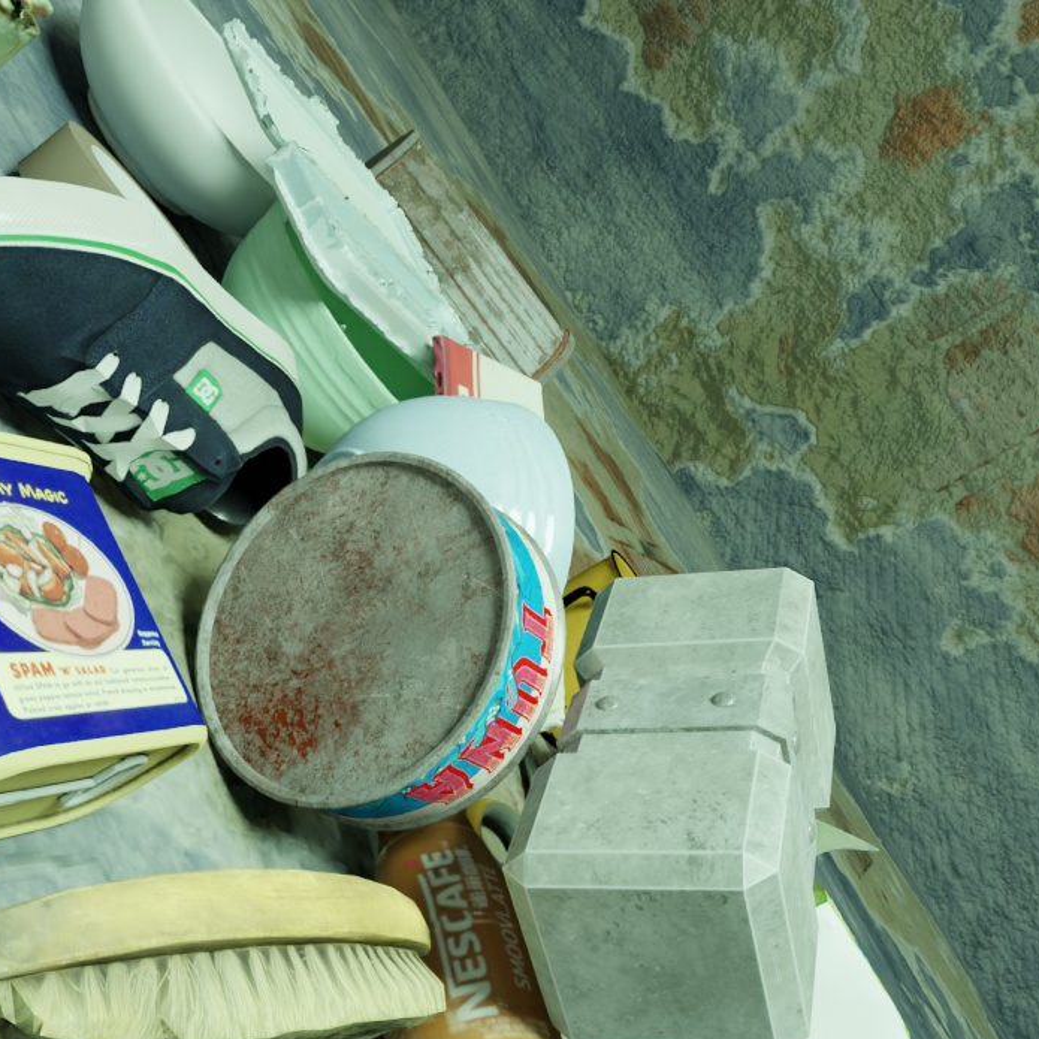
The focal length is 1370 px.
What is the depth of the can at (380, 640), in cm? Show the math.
Edge pixels: (384, 451), (384, 831)
Physical size ~ 13.7 cm
Size in pixels = 831 - 451 = 380 px
Distance from the camera = focal length * physical size / size in pixels = 1370 * 13.7 / 380 = 49.4 cm
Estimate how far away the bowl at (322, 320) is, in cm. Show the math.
Edge pixels: (272, 206), (380, 409)
Physical size ~ 12.4 cm
Size in pixels = sqrt((380 - 272)**2 + (409 - 206)**2) = 230 px
Distance from the camera = focal length * physical size / size in pixels = 1370 * 12.4 / 230 = 73.9 cm
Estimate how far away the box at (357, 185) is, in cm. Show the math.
Edge pixels: (230, 20), (463, 342)
Physical size ~ 22.0 cm
Size in pixels = sqrt((463 - 230)**2 + (342 - 20)**2) = 397 px
Distance from the camera = focal length * physical size / size in pixels = 1370 * 22.0 / 397 = 75.9 cm
